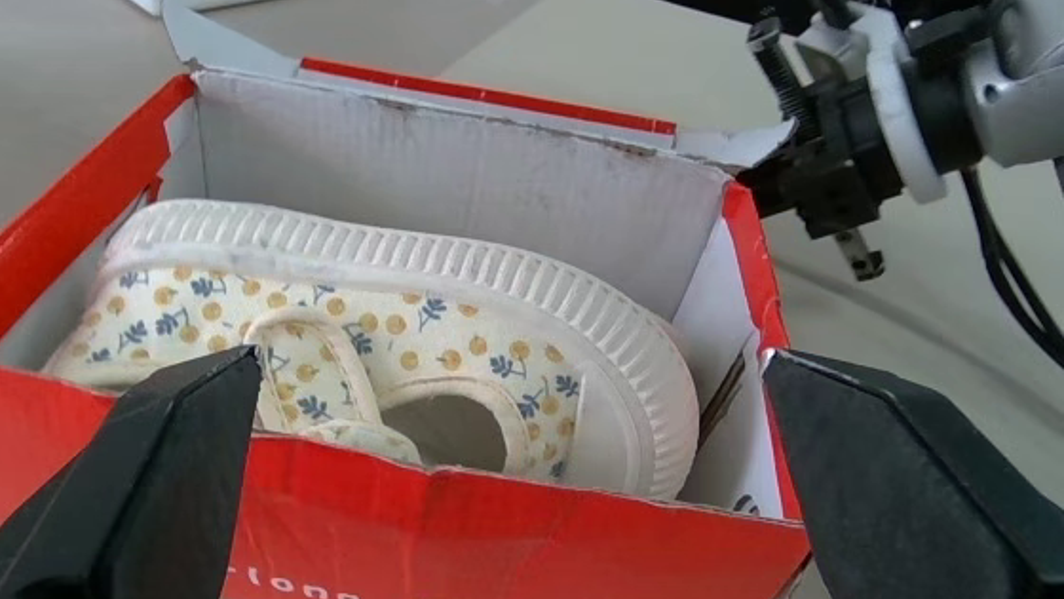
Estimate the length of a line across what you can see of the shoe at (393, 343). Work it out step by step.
Real span ≈ 16.6 cm
Edge pixels: (91, 294), (695, 393)
Span in the image = sqrt((695 - 91)^2 + (393 - 294)^2) = 612 px
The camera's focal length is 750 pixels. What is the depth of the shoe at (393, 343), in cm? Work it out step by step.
Depth = focal length * real span / span in the image = 750 * 16.6 / 612 = 20.3 cm
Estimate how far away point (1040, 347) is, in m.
0.323
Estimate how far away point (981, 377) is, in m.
0.306
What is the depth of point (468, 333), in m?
0.190
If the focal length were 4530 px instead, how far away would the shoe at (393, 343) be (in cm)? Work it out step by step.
Depth = focal length * real span / span in the image = 4530 * 16.6 / 612 = 122.9 cm
